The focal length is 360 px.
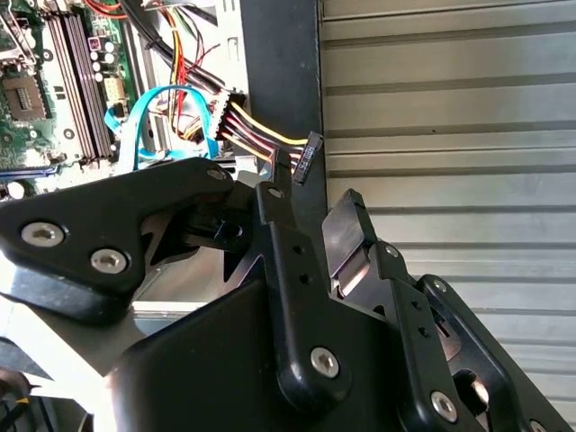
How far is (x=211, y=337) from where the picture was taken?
0.066 meters

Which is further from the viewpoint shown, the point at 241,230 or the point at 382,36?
the point at 382,36

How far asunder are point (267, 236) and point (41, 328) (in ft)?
0.169

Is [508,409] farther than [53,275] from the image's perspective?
Yes

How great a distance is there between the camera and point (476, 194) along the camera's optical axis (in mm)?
350

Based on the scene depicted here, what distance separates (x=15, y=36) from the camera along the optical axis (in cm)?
32.8

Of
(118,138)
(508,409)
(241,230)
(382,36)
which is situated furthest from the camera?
(118,138)

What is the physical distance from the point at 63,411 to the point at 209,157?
2146mm

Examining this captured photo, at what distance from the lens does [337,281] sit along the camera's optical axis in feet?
0.439

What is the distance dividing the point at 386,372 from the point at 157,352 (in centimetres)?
4.9

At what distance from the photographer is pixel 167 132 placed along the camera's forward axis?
364mm

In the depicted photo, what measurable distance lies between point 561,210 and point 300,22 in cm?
33.0

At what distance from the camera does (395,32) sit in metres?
0.312

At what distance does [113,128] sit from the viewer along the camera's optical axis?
0.308 meters

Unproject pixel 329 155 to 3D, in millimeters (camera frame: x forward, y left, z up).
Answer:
(357, -43, 59)

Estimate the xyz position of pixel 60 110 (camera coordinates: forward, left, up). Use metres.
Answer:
(0.361, 0.231, 0.106)

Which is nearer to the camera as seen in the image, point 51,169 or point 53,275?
point 53,275

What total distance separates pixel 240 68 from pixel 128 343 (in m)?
0.146

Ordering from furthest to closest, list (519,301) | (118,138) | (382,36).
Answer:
(519,301) > (118,138) > (382,36)

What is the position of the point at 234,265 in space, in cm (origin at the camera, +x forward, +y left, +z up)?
(11.0, 1.6, -1.6)

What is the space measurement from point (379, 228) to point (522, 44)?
20.5 centimetres

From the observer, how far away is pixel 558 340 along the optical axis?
393mm

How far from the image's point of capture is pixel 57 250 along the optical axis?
0.064 metres
